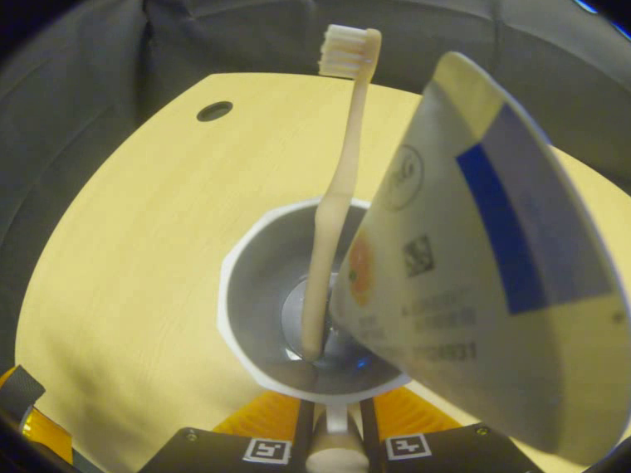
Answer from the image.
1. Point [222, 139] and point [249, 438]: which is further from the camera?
point [222, 139]
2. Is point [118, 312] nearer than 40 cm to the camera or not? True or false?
true
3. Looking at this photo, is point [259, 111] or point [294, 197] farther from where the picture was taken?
point [259, 111]
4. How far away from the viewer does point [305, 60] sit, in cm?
~42.2 cm
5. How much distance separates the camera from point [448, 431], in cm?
~5.6 cm
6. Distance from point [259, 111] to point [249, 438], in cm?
~36.9 cm
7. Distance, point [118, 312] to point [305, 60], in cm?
~55.2 cm
